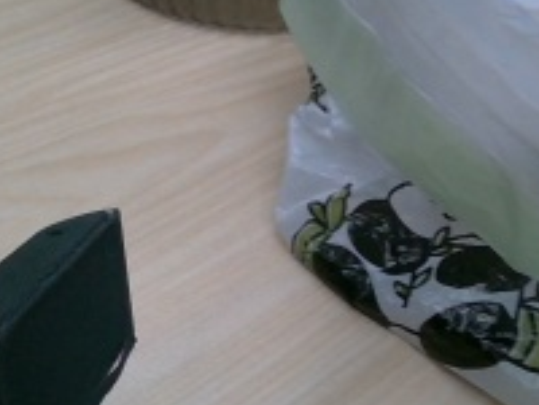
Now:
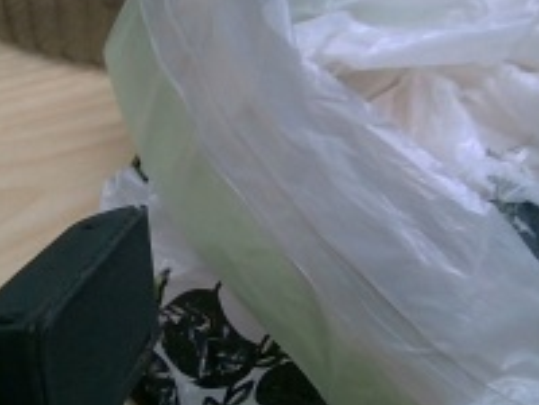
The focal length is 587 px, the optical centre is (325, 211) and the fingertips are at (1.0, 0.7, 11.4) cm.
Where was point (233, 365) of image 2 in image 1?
[412, 256]
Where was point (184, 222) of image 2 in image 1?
[375, 136]
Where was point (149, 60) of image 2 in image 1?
[333, 8]
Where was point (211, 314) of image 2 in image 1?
[388, 218]
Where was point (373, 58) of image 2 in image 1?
out of view
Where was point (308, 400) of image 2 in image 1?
[481, 277]
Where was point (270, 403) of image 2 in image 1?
[450, 282]
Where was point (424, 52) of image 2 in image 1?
out of view
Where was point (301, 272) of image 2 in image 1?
[493, 156]
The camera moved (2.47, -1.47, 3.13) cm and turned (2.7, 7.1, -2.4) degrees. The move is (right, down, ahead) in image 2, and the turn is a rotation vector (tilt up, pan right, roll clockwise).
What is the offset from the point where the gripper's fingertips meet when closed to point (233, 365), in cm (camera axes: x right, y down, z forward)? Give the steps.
Match in image 1: (412, 256)
Lens distortion: small
Without the rotation = (412, 256) rotated by (-2.7, -7.1, 2.4) degrees = (336, 285)
Parallax in x = 336 - 233 = 103 px
Pixels from centre = 336 - 325 = 11 px
Depth = (focal length × move right - pixels from centre × move ahead) / parallax = (587 × 2.47 - 11 × 3.13) / 103 = (1449.89 - 34.43) / 103 = 1415.46 / 103 = 13.7 cm
Right of the camera = (x - centre x) × depth / focal length = (233 - 325) × 13.7 / 587 = -2.1 cm
Down from the camera = (y - centre y) × depth / focal length = (365 - 211) × 13.7 / 587 = 3.6 cm
From the fingertips = (right, down, depth) - fingertips = (-2.1, 3.6, 13.7) - (1.0, 0.7, 11.4) = (-3.1, 2.9, 2.3) cm
Between the fingers? no
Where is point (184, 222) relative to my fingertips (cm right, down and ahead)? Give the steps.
Match in image 1: (375, 136)
Lens distortion: small
Without the rotation = (375, 136) rotated by (-2.7, -7.1, 2.4) degrees = (305, 165)
Parallax in x = 305 - 184 = 121 px
Pixels from centre = 305 - 325 = -20 px
Depth = (focal length × move right - pixels from centre × move ahead) / parallax = (587 × 2.47 - (-20) × 3.13) / 121 = (1449.89 - (-62.6)) / 121 = 1512.49 / 121 = 12.5 cm
Right of the camera = (x - centre x) × depth / focal length = (184 - 325) × 12.5 / 587 = -3.0 cm
Down from the camera = (y - centre y) × depth / focal length = (222 - 211) × 12.5 / 587 = 0.2 cm
From the fingertips = (right, down, depth) - fingertips = (-3.0, 0.2, 12.5) - (1.0, 0.7, 11.4) = (-4.0, -0.5, 1.1) cm
Between the fingers? maybe
